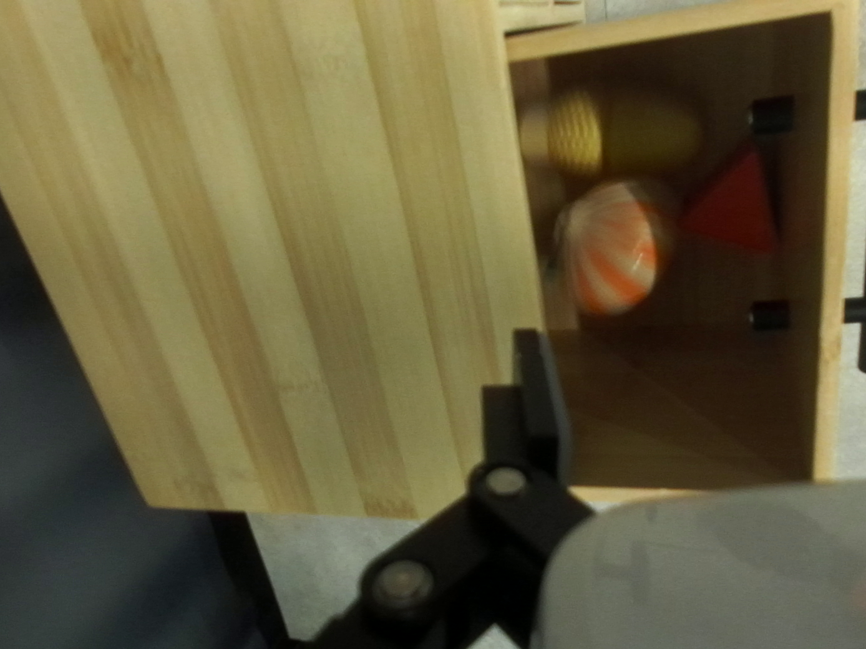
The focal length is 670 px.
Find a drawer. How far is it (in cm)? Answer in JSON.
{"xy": [835, 249], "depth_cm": 19.0}
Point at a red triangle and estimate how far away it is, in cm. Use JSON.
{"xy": [734, 206], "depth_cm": 29.1}
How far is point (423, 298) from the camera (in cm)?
21.3
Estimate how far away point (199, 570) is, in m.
0.595
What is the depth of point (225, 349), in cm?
24.6
